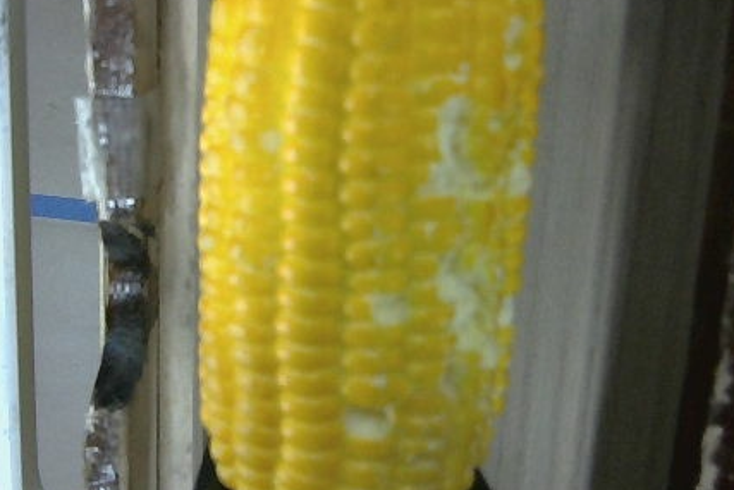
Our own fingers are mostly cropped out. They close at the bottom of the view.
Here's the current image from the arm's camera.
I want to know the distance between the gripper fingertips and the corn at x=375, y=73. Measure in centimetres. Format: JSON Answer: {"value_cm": 9}
